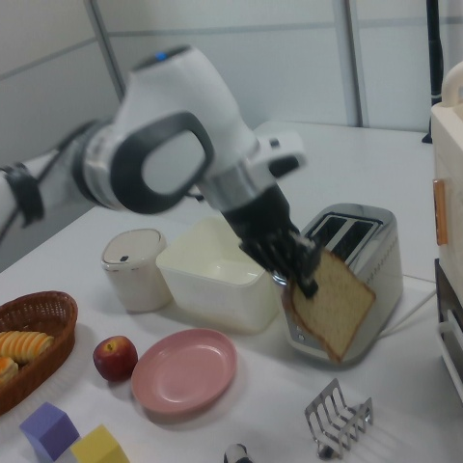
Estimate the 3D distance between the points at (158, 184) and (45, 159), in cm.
14.9
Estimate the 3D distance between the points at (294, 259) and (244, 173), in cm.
15.0
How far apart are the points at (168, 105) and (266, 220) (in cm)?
17.8
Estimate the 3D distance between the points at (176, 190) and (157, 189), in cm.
1.9
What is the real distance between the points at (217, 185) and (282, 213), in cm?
9.0
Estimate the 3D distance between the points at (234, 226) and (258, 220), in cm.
3.2
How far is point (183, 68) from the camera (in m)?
0.575
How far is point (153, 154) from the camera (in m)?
0.550
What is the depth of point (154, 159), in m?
0.552
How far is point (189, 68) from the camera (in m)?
0.579
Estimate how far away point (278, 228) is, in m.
0.681
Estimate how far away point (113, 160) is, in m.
0.552
